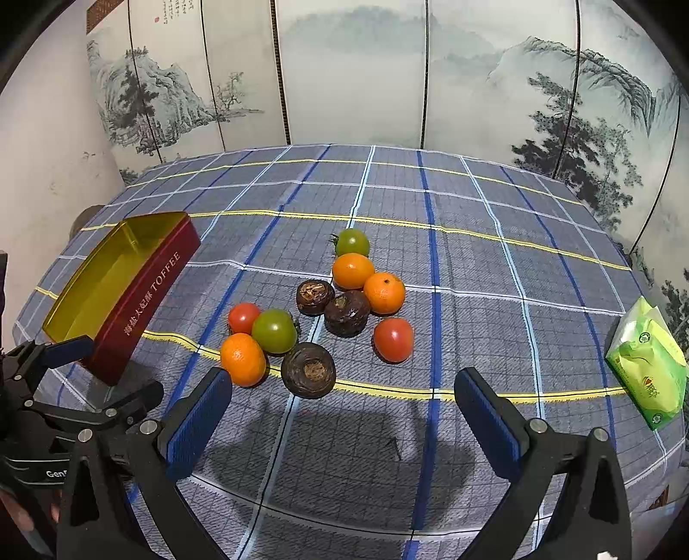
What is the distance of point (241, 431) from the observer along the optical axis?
170 millimetres

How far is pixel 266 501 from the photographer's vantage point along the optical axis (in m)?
0.135

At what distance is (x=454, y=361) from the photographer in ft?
0.657

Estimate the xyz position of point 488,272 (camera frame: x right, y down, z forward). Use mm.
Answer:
(166, -23, 269)

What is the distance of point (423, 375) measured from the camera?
0.197 m

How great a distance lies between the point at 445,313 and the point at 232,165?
0.567 metres

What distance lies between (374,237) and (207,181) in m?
0.416

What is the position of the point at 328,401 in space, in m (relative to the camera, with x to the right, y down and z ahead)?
(-0.010, 0.082, 0.187)

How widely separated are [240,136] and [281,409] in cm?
122.5

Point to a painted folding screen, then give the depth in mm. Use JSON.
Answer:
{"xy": [353, 78], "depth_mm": 671}

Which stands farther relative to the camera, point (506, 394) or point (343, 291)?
point (343, 291)

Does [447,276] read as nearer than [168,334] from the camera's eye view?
No

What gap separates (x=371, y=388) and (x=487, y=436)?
5.02 inches

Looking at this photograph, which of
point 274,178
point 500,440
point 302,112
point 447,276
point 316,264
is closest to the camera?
point 500,440

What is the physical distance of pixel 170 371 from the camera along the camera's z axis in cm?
19.6

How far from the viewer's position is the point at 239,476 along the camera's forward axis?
0.147 metres

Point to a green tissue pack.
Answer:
[648, 364]

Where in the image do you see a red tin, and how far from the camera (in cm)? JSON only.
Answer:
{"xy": [142, 297], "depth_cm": 22.9}

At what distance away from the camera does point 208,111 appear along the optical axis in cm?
96.0

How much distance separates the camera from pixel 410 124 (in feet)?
2.491
